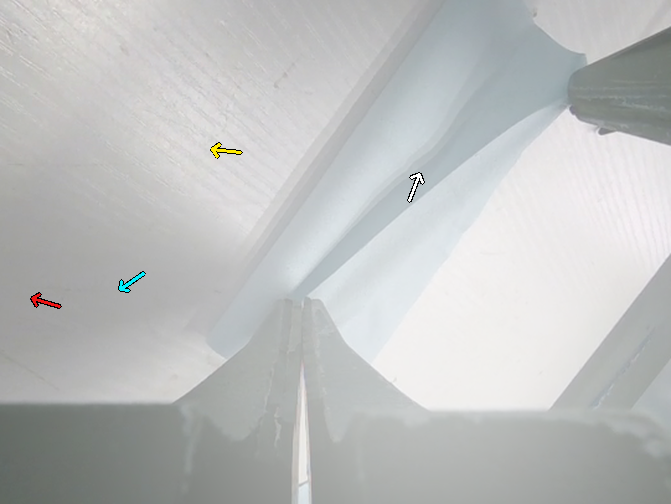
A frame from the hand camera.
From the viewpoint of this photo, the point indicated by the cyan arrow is 5.2 inches away.
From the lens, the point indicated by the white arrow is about 6.9 inches away.
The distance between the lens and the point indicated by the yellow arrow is 5.2 inches.
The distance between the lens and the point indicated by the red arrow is 4.8 inches.
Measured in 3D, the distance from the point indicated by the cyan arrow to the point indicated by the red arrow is 0.8 inches.
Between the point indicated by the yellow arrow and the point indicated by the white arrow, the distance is 2.8 inches.
